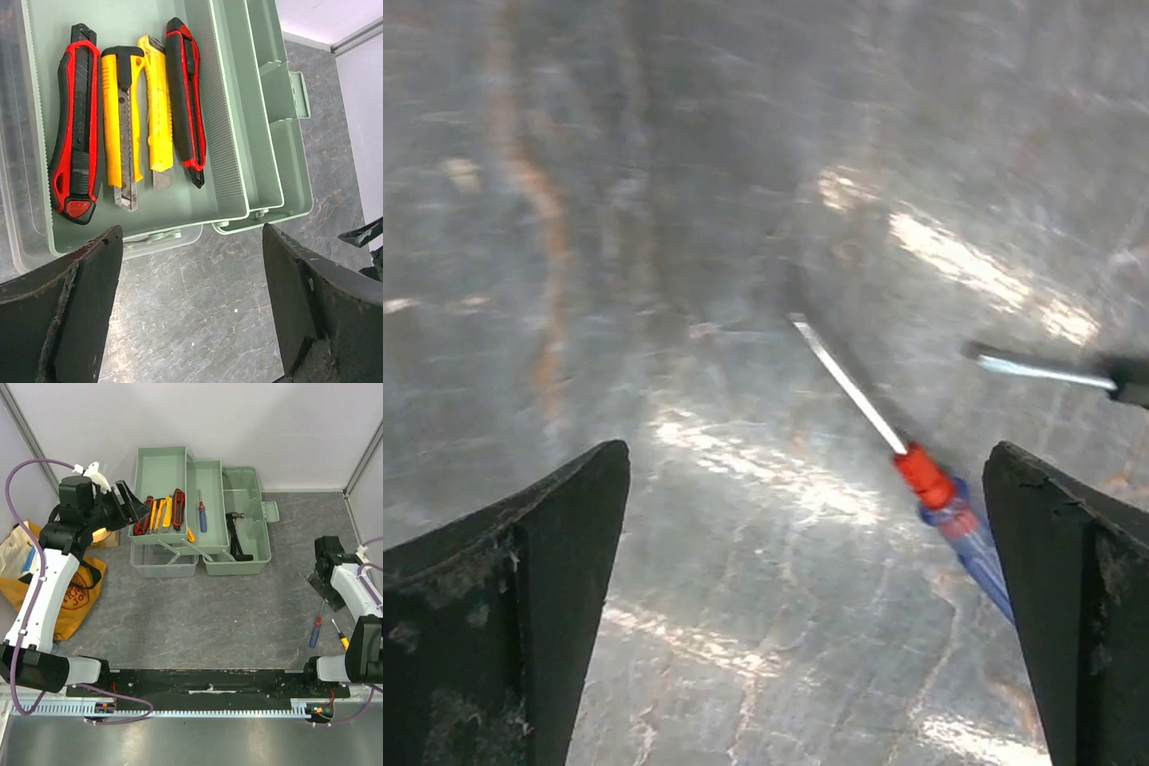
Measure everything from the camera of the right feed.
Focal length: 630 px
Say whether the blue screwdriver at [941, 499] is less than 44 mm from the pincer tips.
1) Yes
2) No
2)
